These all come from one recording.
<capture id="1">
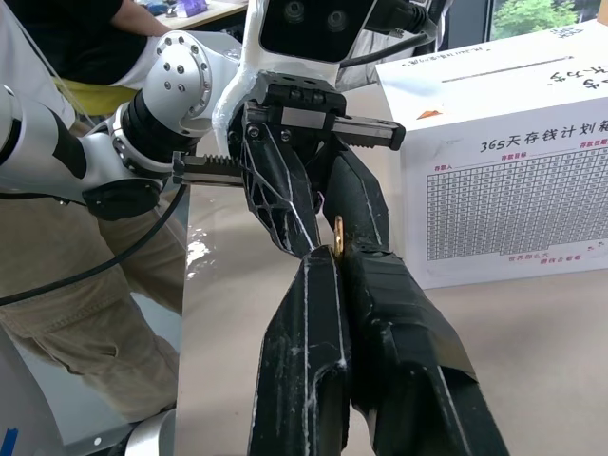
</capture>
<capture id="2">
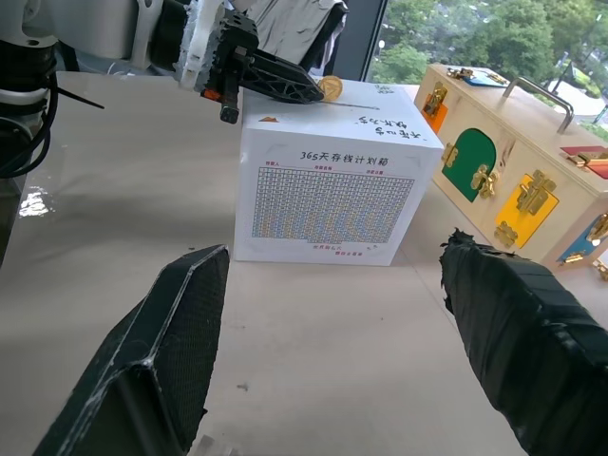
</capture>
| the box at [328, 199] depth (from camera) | 32cm |
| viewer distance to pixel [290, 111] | 30cm |
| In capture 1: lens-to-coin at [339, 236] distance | 10cm |
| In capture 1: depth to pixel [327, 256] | 8cm |
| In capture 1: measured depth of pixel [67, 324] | 56cm |
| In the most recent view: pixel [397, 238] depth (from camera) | 36cm |
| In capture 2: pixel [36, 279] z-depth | 30cm |
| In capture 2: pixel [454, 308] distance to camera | 10cm |
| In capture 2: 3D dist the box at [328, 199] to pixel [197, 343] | 25cm |
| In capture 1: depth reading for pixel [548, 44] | 26cm |
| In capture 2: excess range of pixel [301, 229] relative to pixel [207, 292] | 26cm |
